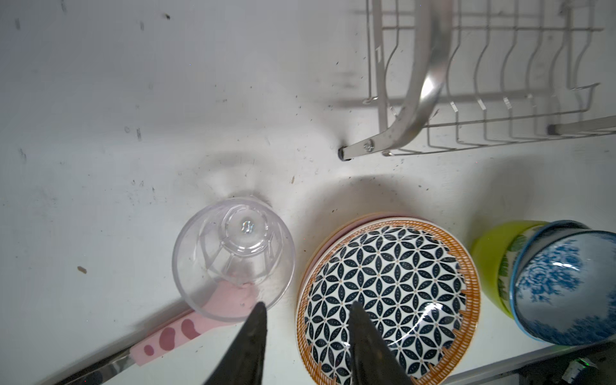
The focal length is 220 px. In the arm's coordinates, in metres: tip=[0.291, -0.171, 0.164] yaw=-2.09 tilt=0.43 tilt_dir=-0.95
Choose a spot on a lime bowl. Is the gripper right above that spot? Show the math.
Lime bowl: at (490, 252)
Spot straight below the gripper: (278, 224)
Error right in the picture ≈ 0.242 m
Error up in the picture ≈ -0.033 m
Picture right, in the arm's axes = (cos(yaw), sin(yaw)) = (cos(-2.09), sin(-2.09)) = (-0.496, -0.868)
Picture up, in the arm's axes = (-sin(yaw), cos(yaw)) = (0.868, -0.496)
Move = error right × picture right + error up × picture up = 0.242 × (-0.496, -0.868) + (-0.033) × (0.868, -0.496) = (-0.149, -0.194) m
Goal = tip + move = (0.291, -0.171) + (-0.149, -0.194) = (0.142, -0.365) m
Distance to move = √((-0.149)² + (-0.194)²) = 0.245 m
Lined up (within 0.02 m)? 0.245 ≥ 0.02, so no
